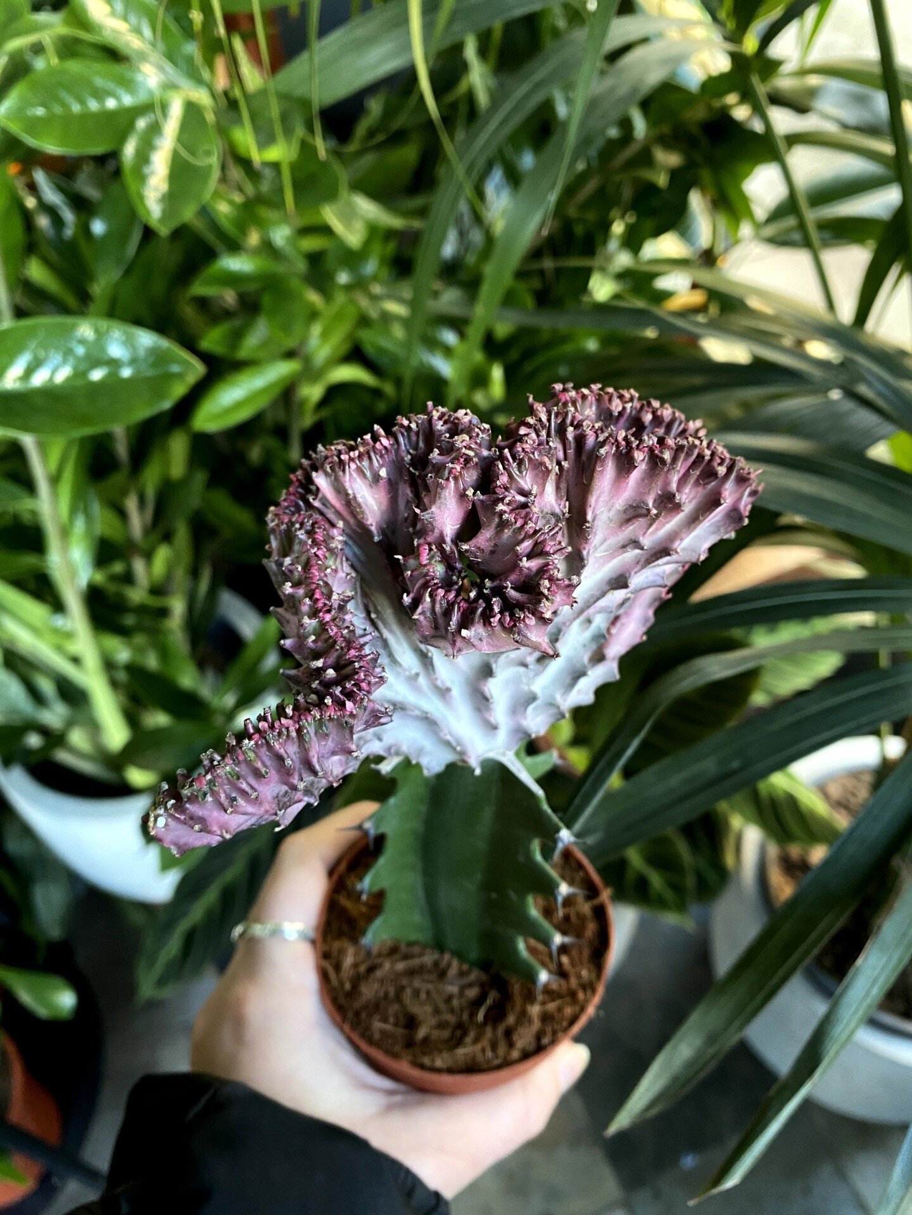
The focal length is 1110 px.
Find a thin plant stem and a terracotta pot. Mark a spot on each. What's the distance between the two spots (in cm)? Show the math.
Thin plant stem: pixel (76, 605), depth ≈ 42.3 cm
Terracotta pot: pixel (454, 1078), depth ≈ 31.2 cm
Offset across the image ≈ 19.6 cm
Depth offset = 42.3 − 31.2 = 11.1 cm
Total distance = √(offset across the image² + depth offset²) = √(19.6² + 11.1²) = 22.5 cm
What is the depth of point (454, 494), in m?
0.222
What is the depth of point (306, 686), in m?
0.225
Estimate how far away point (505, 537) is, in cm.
22.1
